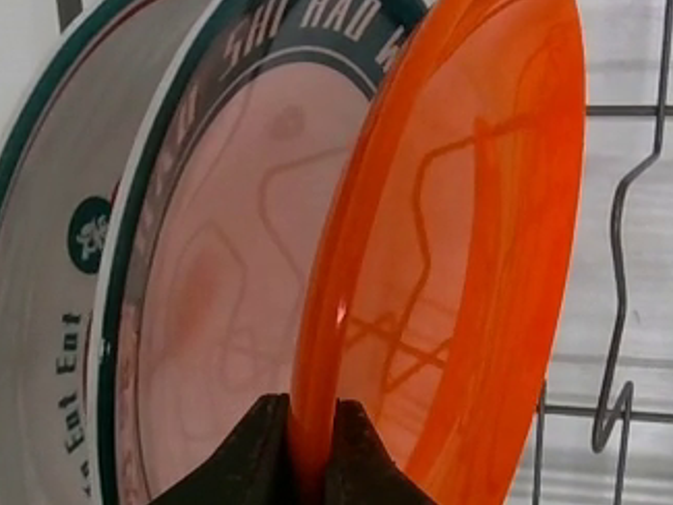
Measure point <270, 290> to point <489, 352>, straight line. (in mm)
around 62mm
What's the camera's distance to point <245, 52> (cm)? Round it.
around 18cm
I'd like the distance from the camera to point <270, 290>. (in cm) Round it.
around 21cm
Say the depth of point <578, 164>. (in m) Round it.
around 0.22m
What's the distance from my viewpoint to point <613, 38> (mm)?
around 286mm
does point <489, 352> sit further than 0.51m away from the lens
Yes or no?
no
